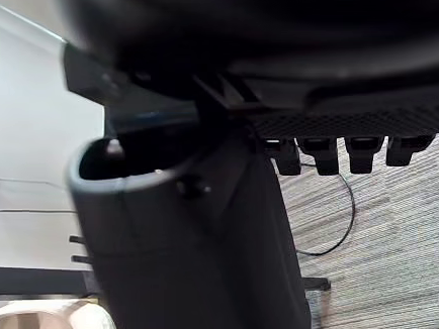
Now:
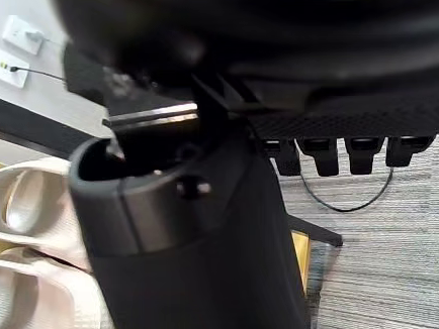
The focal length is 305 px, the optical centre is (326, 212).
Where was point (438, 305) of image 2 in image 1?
[437, 317]
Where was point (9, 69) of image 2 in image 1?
out of view
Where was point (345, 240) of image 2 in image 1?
[332, 281]
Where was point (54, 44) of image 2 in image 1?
[7, 179]
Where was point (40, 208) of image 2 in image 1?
out of view
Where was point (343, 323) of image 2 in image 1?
out of view
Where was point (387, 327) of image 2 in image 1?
out of view
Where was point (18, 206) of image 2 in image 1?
out of view
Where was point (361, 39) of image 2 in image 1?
on the gripper
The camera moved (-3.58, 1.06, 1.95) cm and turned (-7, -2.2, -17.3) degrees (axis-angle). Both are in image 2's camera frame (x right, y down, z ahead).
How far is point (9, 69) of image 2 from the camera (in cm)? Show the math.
In image 1: out of view, so can't triangulate
Depth ~ 82.3 cm
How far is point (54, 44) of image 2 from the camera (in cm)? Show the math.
In image 1: (7, 179)
Lens distortion: too large to triangulate
Depth ~ 91.6 cm
